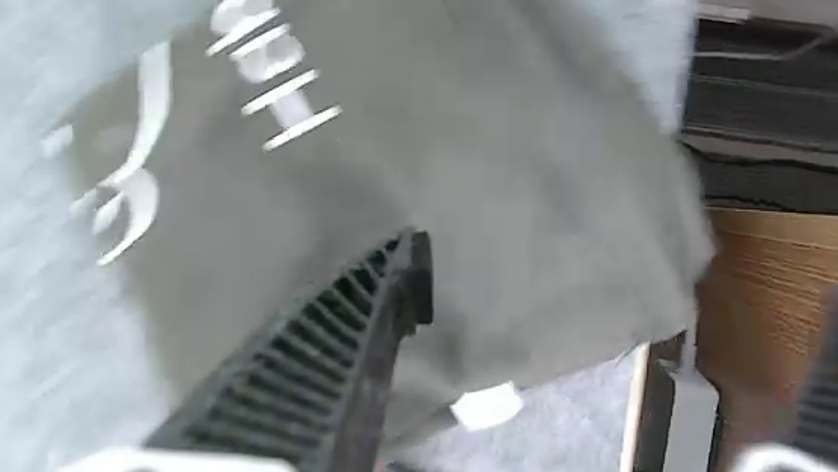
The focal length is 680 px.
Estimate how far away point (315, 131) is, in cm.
22.6
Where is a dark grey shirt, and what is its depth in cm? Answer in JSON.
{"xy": [451, 148], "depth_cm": 22.0}
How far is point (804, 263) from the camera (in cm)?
33.3
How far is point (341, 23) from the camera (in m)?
0.224
